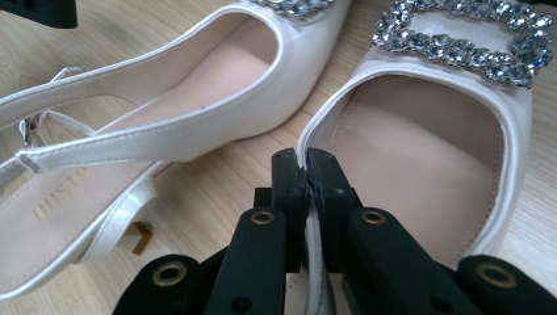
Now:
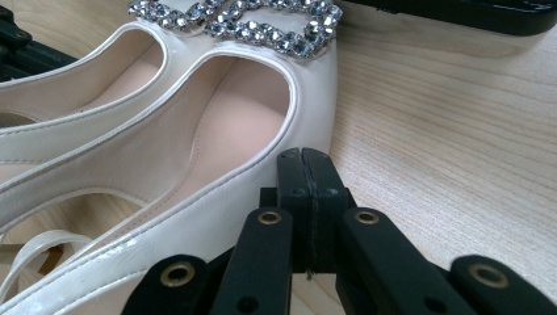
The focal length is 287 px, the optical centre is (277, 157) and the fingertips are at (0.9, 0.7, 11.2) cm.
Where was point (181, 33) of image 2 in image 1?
[297, 21]
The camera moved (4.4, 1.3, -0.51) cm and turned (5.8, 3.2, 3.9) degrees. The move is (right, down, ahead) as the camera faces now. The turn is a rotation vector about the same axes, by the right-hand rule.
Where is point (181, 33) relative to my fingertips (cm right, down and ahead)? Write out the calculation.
In image 1: (297, 21)
Lens distortion: small
Corrected for the turn = (297, 21) rotated by (-5.8, -3.2, -3.9) degrees = (273, 55)
Disparity in x = 273 - 181 = 92 px
Pixels from centre = 273 - 277 = -4 px
Depth = (focal length * move right - pixels from centre * move ahead) / disparity = (287 * 4.4 - (-4) * (-0.51)) / 92 = (1262.8 - 2.04) / 92 = 1260.76 / 92 = 13.7 cm
Right of the camera = (x - centre x) * depth / focal length = (181 - 277) * 13.7 / 287 = -4.6 cm
Down from the camera = (y - centre y) * depth / focal length = (33 - 157) * 13.7 / 287 = -5.9 cm
Offset = (right, down, depth) - fingertips = (-4.6, -5.9, 13.7) - (0.9, 0.7, 11.2) = (-5.5, -6.6, 2.5) cm
Between the fingers? no
